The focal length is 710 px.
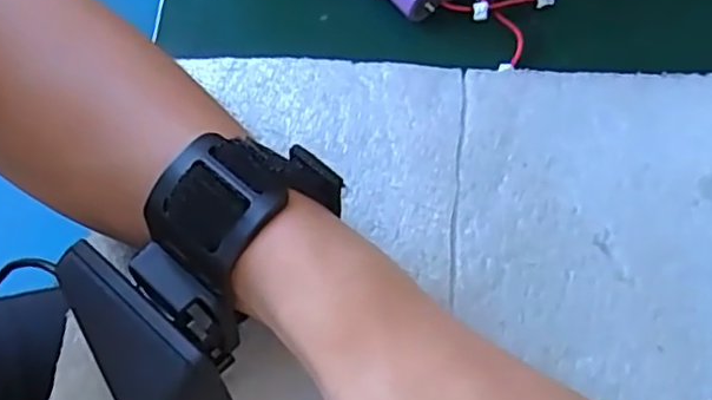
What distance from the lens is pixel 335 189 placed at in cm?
22.5

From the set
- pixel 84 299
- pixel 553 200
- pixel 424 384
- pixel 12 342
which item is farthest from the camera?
pixel 12 342

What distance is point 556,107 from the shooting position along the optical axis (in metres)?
0.299

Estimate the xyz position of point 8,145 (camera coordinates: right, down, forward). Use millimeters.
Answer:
(-122, -19, 242)

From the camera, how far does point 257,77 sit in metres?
0.306

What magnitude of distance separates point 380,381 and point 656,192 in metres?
0.158

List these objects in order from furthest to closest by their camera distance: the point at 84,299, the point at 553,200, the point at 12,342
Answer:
1. the point at 12,342
2. the point at 553,200
3. the point at 84,299

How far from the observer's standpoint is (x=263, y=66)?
30.7 centimetres

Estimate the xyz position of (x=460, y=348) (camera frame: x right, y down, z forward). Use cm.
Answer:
(2.6, 3.8, 18.2)

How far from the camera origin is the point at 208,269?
0.674 feet

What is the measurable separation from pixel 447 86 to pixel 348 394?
16.7cm

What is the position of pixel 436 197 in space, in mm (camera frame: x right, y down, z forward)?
(29, 0, 276)

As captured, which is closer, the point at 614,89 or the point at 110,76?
the point at 110,76

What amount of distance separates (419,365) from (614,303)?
116mm

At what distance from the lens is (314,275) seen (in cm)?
18.9

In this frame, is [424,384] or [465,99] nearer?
[424,384]

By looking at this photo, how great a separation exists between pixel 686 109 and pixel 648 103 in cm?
1.4

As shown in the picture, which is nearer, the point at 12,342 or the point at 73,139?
the point at 73,139

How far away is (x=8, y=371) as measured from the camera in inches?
16.98

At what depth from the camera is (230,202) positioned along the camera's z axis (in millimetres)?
197

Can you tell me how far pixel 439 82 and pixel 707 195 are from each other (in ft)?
0.365

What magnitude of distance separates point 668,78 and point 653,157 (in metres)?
0.041

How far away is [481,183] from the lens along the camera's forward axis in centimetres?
28.1
